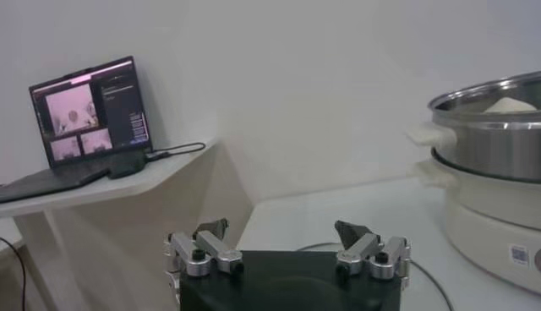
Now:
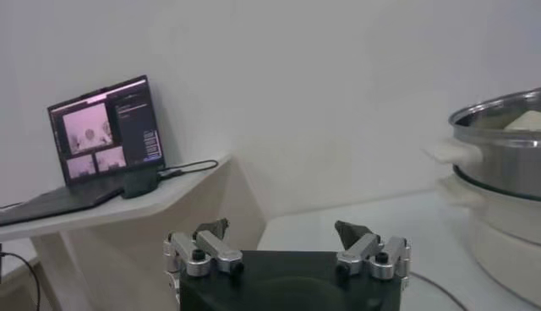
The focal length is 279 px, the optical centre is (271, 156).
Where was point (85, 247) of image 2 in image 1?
[71, 230]
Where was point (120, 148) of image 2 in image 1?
[106, 130]
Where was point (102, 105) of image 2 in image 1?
[87, 86]
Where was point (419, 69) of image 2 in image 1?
[405, 56]
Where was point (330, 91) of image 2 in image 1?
[318, 76]
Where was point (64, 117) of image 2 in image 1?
[47, 97]
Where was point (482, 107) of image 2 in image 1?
[460, 94]
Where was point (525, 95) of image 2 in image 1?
[500, 84]
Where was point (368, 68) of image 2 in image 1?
[355, 54]
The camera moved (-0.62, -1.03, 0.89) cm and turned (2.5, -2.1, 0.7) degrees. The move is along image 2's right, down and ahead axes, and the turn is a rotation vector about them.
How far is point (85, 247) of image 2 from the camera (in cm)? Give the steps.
Same point in image 1: (71, 230)
Lens distortion: small
With the camera's turn undone = (71, 230) rotated by (-2.5, 2.1, -0.7) degrees = (85, 244)
Disparity in y = 244 − 247 = -3 px, too small to triangulate
Depth ≈ 93.4 cm
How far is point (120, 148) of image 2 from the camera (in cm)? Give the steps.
Same point in image 1: (106, 130)
Lens distortion: small
With the camera's turn undone = (106, 130) rotated by (-2.5, 2.1, -0.7) degrees = (120, 145)
Disparity in y = 145 − 148 = -3 px, too small to triangulate
Depth ≈ 77.1 cm
